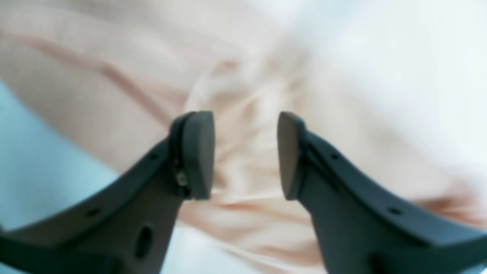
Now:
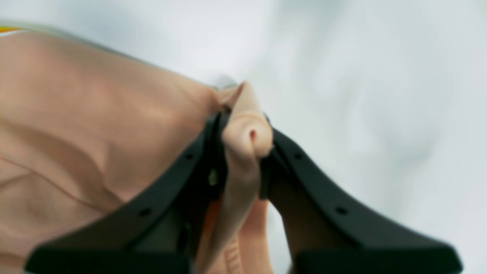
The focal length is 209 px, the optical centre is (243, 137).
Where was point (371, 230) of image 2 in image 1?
on the gripper
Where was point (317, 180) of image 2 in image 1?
on the gripper
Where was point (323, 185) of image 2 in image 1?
on the gripper
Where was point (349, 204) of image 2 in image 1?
on the gripper
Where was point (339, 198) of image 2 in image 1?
on the gripper
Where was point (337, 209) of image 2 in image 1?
on the gripper
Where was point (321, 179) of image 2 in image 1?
on the gripper
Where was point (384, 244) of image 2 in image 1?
on the gripper
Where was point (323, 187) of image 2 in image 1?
on the gripper
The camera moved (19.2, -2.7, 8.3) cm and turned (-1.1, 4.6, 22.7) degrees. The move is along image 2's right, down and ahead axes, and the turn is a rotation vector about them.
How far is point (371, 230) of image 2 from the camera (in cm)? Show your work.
Match in image 1: it moves with the camera, so can't triangulate
Depth by eye ≈ 5.1 cm
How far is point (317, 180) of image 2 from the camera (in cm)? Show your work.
Match in image 1: it moves with the camera, so can't triangulate
Depth by eye ≈ 7.0 cm
